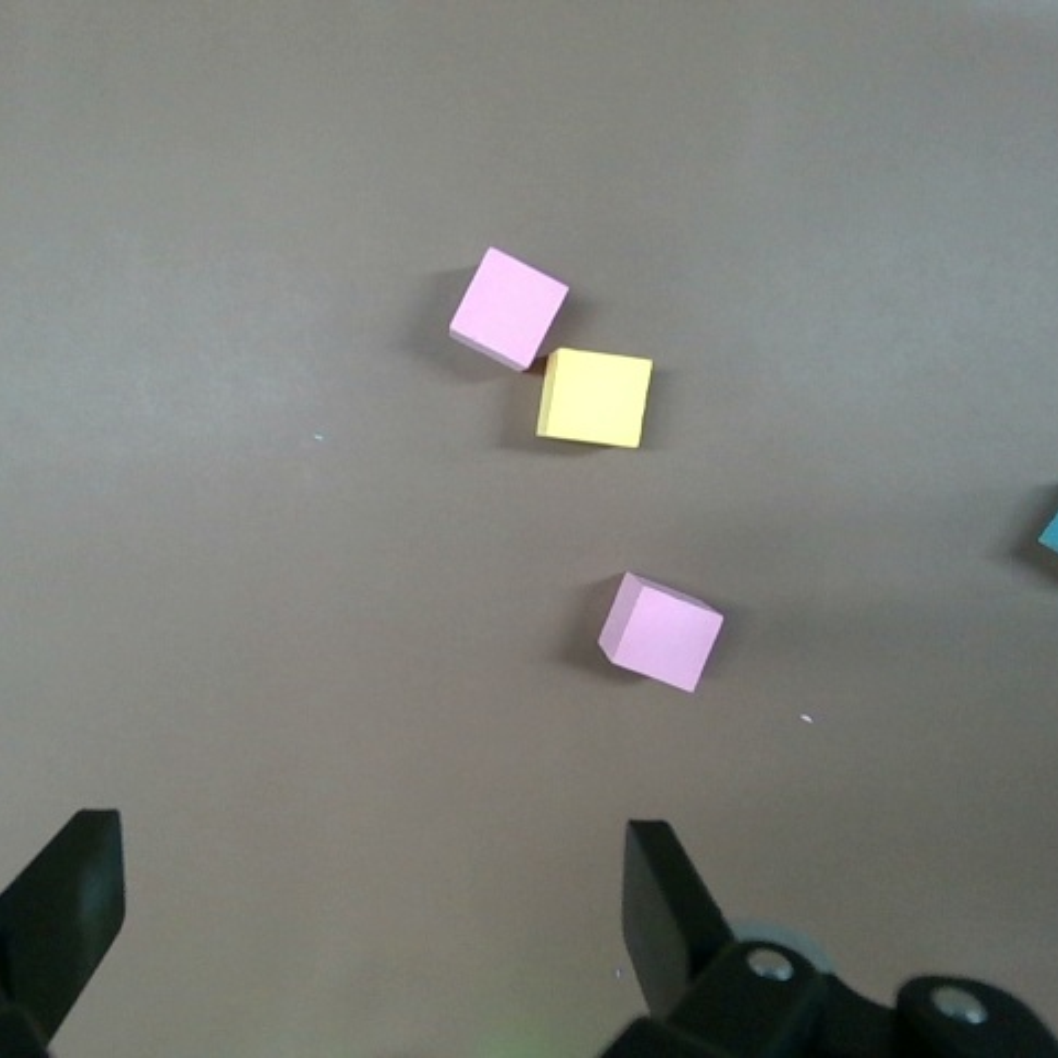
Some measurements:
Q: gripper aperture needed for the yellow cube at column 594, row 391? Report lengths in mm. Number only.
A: 70
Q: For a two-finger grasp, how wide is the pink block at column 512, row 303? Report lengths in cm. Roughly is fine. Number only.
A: 6
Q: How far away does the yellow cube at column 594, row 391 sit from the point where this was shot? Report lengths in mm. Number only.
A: 578
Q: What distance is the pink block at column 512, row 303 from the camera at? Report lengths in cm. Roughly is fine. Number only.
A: 57
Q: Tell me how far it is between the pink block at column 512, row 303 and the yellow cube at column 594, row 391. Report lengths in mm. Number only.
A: 81
